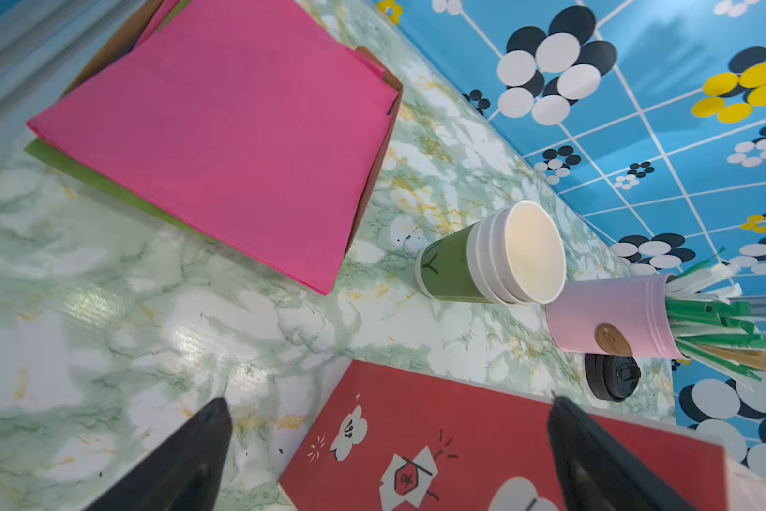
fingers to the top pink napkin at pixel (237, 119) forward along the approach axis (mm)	207
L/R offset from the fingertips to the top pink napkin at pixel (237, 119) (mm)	116 left
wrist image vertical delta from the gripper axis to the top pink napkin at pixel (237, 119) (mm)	45 up
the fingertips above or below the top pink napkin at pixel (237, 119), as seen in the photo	below
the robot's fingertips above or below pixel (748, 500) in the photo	above
